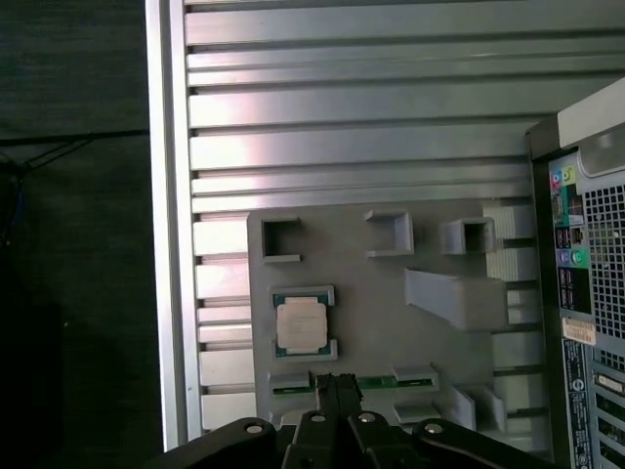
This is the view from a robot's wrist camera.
please estimate depth for the cpu at (301, 323)
(Unit: m) -> 0.336
Depth estimate for the green memory stick at (379, 381), please. (Unit: m) -> 0.339
In this picture, how far from the camera is the holder at (330, 295) in m? -> 0.340
Which of the point at (420, 229) and the point at (108, 349) is at the greater distance from the camera? -> point at (108, 349)
How far away does the point at (328, 116) sit from the point where this was shot in m? -> 0.364
Estimate depth: the point at (414, 179). (Unit: m) -> 0.364
